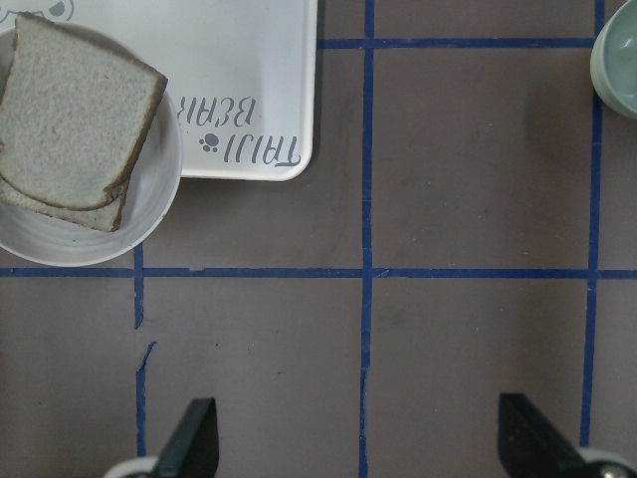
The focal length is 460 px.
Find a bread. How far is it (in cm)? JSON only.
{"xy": [81, 102], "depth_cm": 33.0}
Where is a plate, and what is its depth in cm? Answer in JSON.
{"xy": [38, 238], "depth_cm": 37.6}
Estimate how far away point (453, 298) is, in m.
0.494
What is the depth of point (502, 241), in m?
0.489
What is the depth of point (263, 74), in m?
0.481
